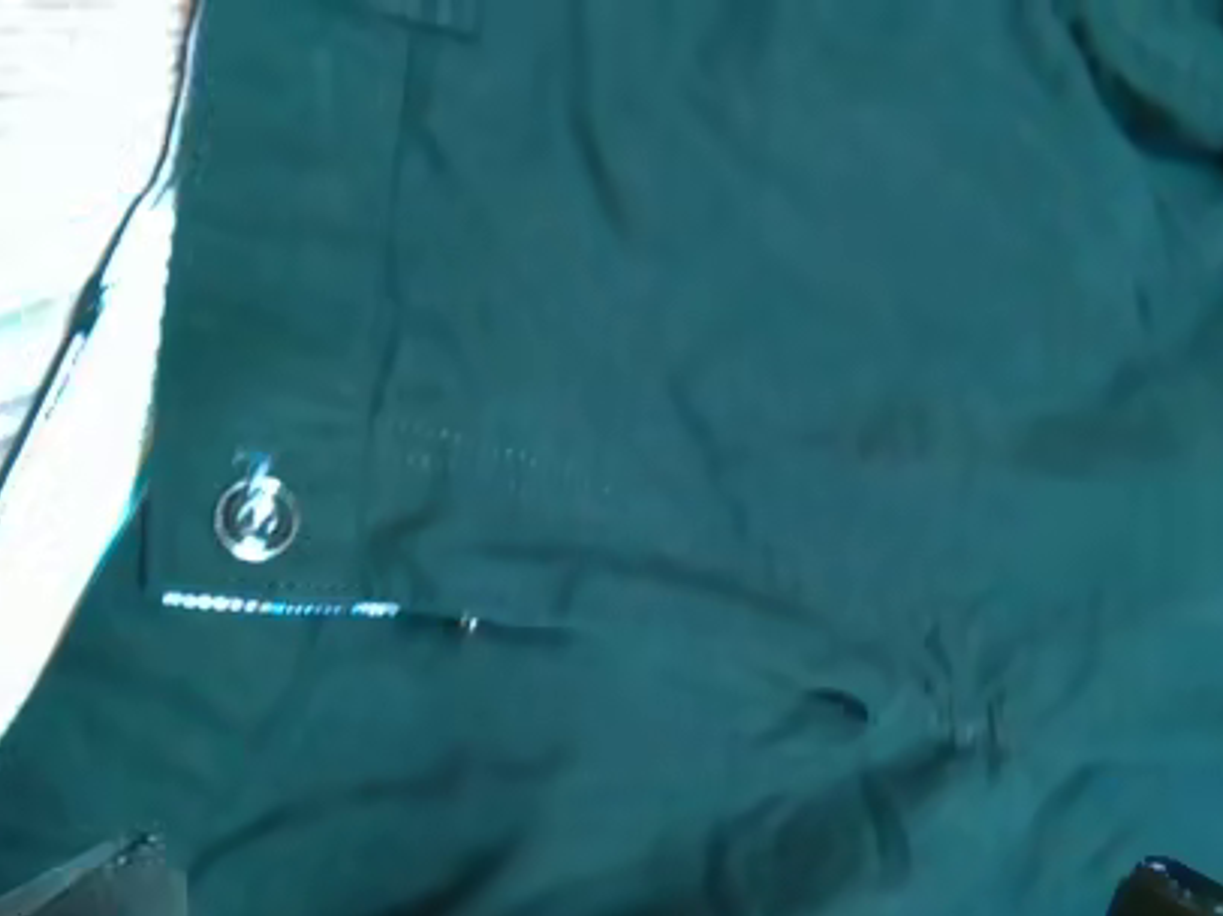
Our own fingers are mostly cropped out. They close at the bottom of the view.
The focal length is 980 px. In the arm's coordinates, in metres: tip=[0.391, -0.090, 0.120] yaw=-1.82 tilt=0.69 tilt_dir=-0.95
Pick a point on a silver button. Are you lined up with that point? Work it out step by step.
Silver button: at (251, 519)
Going straight down, the gripper lands at: (367, 728)
Gap right in the image ≈ -0.024 m
Gap up in the image ≈ 0.043 m
Image right, in the arm's axes = (cos(yaw), sin(yaw)) = (cos(-1.82), sin(-1.82)) = (-0.247, -0.969)
Image up, in the arm's axes = (-sin(yaw), cos(yaw)) = (0.969, -0.247)
Move = gap right × image right + gap up × image up = -0.024 × (-0.247, -0.969) + 0.043 × (0.969, -0.247) = (0.048, 0.013) m
Goal = tip + move = (0.391, -0.090) + (0.048, 0.013) = (0.439, -0.077) m
Distance to move = √(0.048² + 0.013²) = 0.050 m
Lined up (within 0.02 m)? 0.050 ≥ 0.02, so no
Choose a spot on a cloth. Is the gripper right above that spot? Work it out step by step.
Cloth: at (829, 453)
Going straight down, the gripper lands at: (367, 728)
Gap right in the image ≈ 0.124 m
Gap up in the image ≈ 0.069 m
Image right, in the arm's axes = (cos(yaw), sin(yaw)) = (cos(-1.82), sin(-1.82)) = (-0.247, -0.969)
Image up, in the arm's axes = (-sin(yaw), cos(yaw)) = (0.969, -0.247)
Move = gap right × image right + gap up × image up = 0.124 × (-0.247, -0.969) + 0.069 × (0.969, -0.247) = (0.036, -0.137) m
Goal = tip + move = (0.391, -0.090) + (0.036, -0.137) = (0.427, -0.227) m
Distance to move = √(0.036² + (-0.137)²) = 0.142 m
Lined up (within 0.02 m)? 0.142 ≥ 0.02, so no
